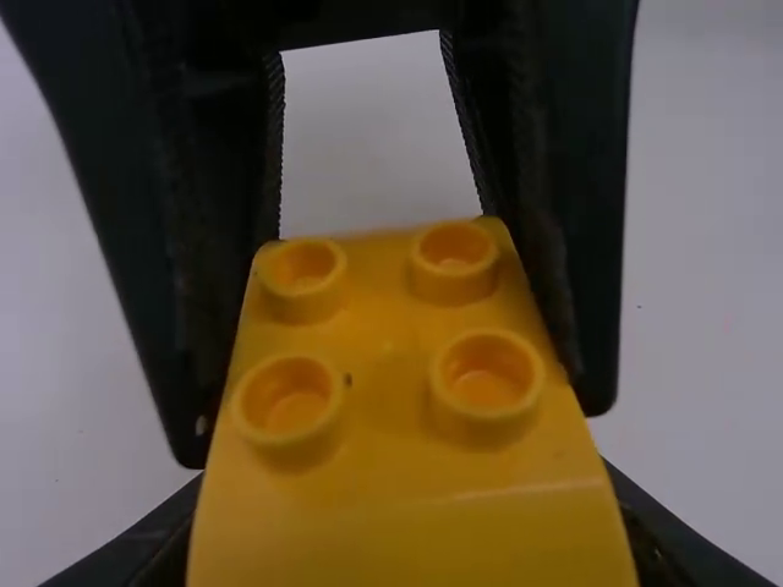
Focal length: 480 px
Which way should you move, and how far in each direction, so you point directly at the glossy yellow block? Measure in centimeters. Just 0.0 cm left and 4.3 cm up.
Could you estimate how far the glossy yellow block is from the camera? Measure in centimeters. The glossy yellow block sits about 4.1 cm away.
